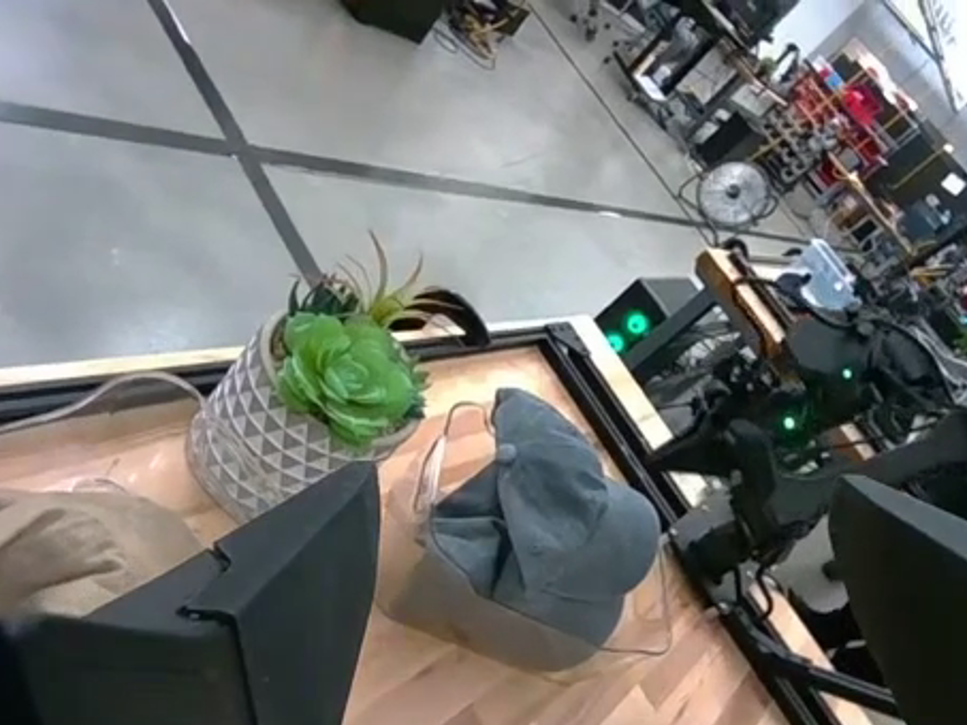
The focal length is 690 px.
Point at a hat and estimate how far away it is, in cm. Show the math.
Pixel: (545, 532)
Endpoints: (475, 478), (645, 572)
Span in pixels = sqrt((645 - 475)**2 + (572 - 478)**2) = 194 px
Physical span ~ 16.4 cm
Depth = focal length * physical span / span in pixels = 690 * 16.4 / 194 = 58.3 cm
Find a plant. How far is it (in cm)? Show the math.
Pixel: (351, 380)
Endpoints: (278, 377), (425, 383)
Span in pixels = sqrt((425 - 278)**2 + (383 - 377)**2) = 147 px
Physical span ~ 10.4 cm
Depth = focal length * physical span / span in pixels = 690 * 10.4 / 147 = 48.8 cm
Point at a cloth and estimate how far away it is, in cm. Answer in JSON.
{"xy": [1, 551], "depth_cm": 32.4}
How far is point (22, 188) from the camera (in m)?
1.52
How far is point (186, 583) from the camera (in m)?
0.07
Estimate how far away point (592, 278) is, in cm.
339.3
